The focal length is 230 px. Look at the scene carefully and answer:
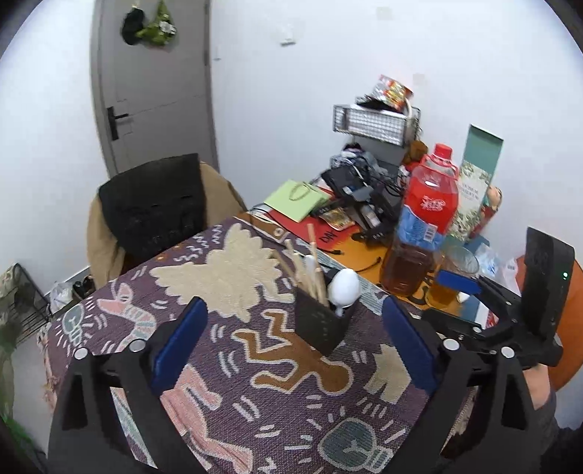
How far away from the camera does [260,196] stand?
1.54 m

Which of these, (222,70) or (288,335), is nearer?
(288,335)

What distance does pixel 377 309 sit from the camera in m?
0.39

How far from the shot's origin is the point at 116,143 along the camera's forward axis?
1.09 metres

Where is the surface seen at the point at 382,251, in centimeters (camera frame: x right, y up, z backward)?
(22.1, -3.5, -52.9)

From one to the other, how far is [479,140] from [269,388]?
618 mm

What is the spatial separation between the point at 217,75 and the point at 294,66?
76.9cm

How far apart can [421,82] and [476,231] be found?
0.51 meters

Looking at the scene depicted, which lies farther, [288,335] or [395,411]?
[288,335]

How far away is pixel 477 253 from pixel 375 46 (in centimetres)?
75.5

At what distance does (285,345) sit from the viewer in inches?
13.44

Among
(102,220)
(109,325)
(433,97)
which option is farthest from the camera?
(433,97)

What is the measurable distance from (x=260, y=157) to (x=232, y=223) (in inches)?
34.61

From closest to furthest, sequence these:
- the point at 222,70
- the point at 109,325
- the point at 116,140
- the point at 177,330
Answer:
the point at 177,330
the point at 109,325
the point at 116,140
the point at 222,70

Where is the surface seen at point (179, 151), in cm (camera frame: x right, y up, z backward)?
(-84.9, 63.8, -149.4)

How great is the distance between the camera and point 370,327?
36.4 centimetres

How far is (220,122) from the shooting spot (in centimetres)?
150.6

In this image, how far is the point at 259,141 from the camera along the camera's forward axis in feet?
4.22

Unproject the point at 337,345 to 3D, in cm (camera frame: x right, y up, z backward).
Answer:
(7.4, -17.7, -33.9)

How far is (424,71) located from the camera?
503mm

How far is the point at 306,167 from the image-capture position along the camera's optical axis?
111.6cm

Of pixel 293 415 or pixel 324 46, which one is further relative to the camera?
pixel 324 46

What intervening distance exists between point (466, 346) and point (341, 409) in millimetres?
223
